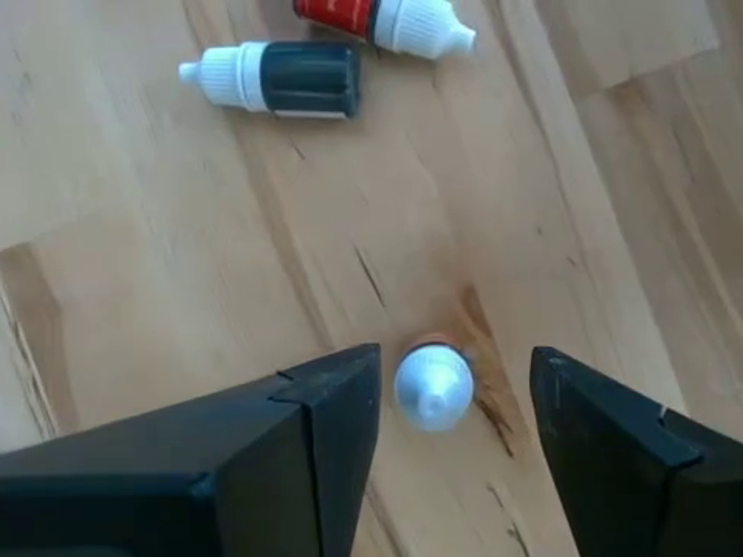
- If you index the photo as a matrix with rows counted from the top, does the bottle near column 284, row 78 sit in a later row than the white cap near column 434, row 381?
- no
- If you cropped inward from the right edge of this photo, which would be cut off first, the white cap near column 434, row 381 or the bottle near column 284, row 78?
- the white cap
